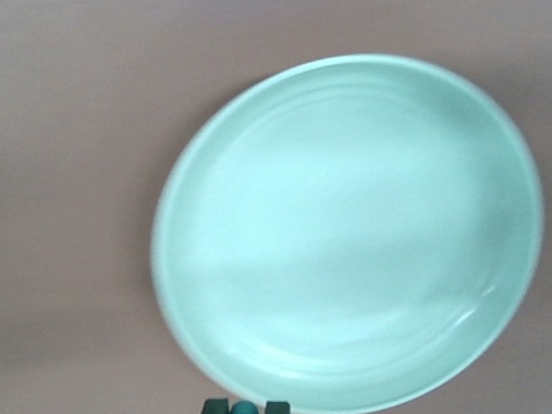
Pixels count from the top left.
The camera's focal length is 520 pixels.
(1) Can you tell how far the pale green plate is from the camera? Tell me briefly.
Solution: Roughly 0.278 metres.
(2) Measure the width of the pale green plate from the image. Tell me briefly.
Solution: Somewhere near 0.198 metres.
